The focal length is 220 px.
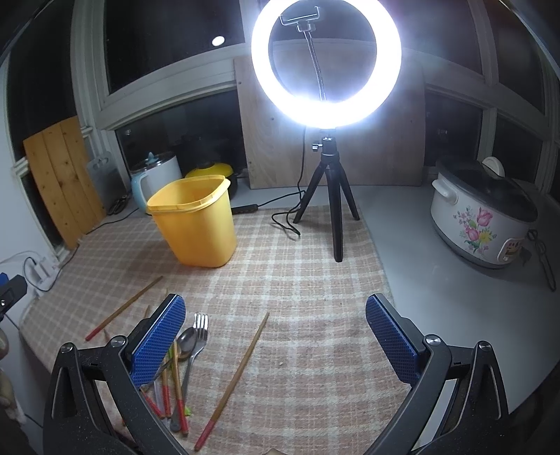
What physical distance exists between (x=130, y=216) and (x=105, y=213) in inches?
7.72

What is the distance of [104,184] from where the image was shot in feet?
2.166

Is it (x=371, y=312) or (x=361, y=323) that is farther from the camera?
(x=361, y=323)

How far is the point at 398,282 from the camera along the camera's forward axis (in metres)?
0.304

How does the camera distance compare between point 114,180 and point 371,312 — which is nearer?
point 371,312

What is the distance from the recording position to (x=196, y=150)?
71.4 centimetres

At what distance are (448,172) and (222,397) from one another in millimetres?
512

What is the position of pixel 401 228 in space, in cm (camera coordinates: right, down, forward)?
(27.3, -0.9, 41.2)

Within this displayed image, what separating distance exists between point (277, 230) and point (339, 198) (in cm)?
16.2

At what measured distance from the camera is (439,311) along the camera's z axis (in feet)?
0.799

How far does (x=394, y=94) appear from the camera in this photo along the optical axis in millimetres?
441

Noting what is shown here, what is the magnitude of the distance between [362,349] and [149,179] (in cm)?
66.3

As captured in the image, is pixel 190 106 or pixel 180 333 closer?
pixel 180 333

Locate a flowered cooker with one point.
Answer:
[483,224]

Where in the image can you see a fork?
(200, 327)

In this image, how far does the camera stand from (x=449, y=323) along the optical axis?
22.2 cm

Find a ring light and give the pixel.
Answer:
(326, 67)

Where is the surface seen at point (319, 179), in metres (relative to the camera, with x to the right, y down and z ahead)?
(0.078, -0.096, 0.377)

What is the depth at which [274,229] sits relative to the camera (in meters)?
0.462

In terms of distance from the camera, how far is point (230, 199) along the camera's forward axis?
0.604 meters
